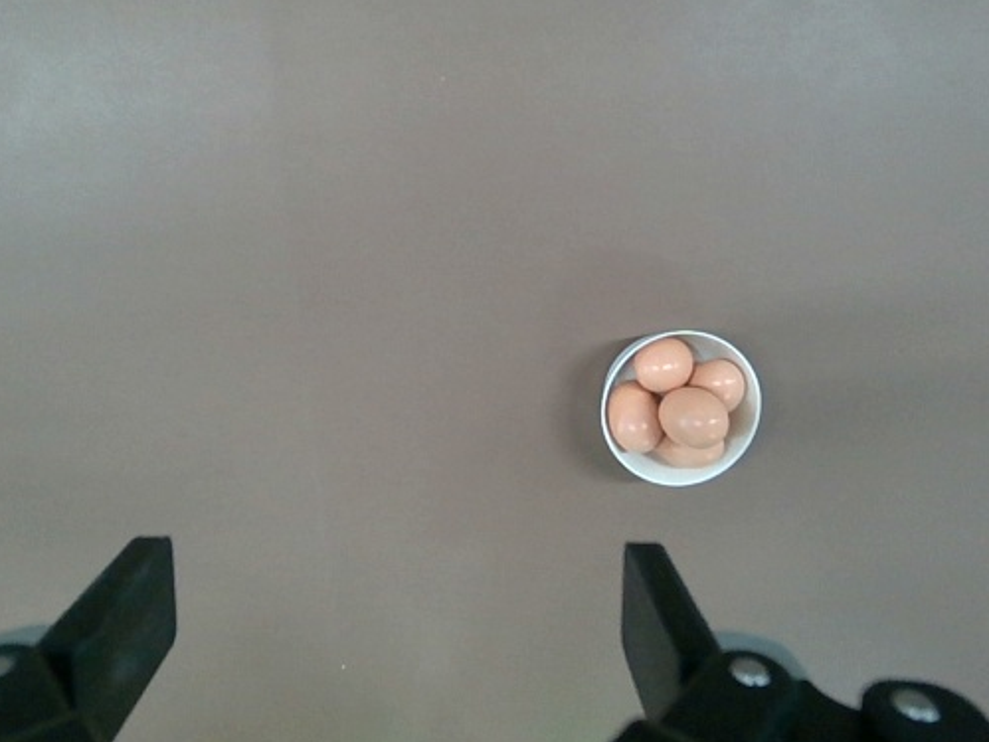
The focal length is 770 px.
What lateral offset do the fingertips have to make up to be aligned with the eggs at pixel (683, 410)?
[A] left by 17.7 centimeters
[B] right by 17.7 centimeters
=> [B]
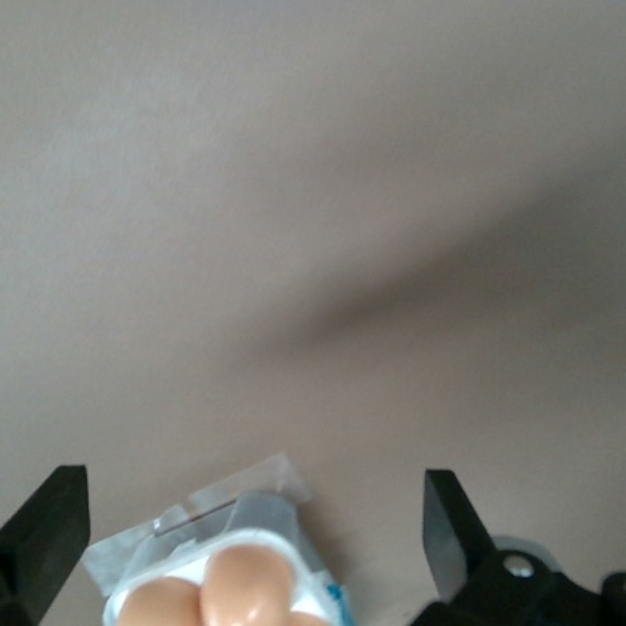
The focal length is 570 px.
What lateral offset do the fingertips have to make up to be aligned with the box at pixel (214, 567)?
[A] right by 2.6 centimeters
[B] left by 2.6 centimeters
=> [B]
